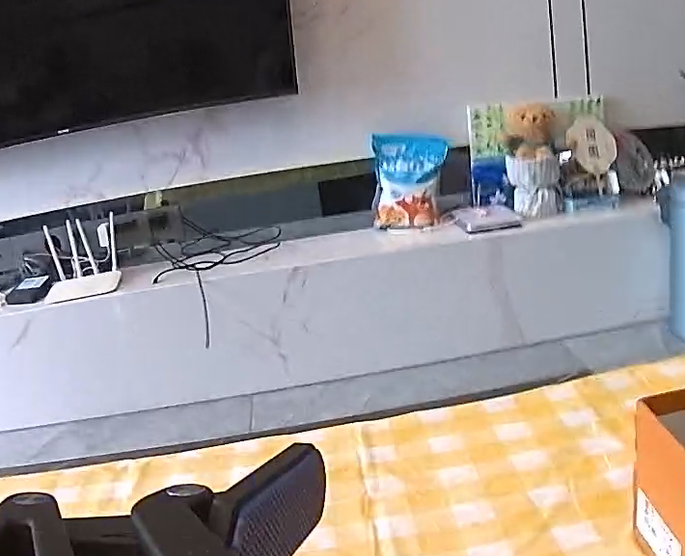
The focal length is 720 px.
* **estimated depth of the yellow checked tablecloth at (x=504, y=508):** 0.51 m.
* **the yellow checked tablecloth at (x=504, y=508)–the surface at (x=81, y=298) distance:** 1.34 m.
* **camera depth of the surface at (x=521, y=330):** 1.71 m.
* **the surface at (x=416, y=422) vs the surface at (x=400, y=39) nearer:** The surface at (x=416, y=422).
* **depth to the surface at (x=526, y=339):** 1.72 m.
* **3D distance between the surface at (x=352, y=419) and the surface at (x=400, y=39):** 0.94 m.
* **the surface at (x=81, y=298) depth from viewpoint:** 1.62 m.
